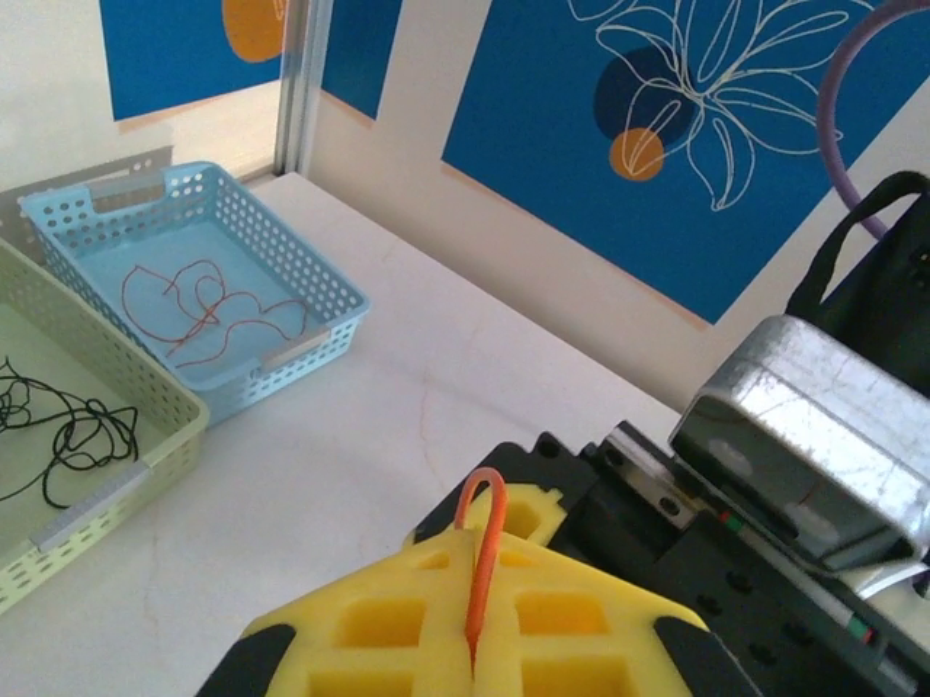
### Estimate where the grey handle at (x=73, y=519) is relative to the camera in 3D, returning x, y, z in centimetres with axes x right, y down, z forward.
(-25.9, 11.3, 37.3)

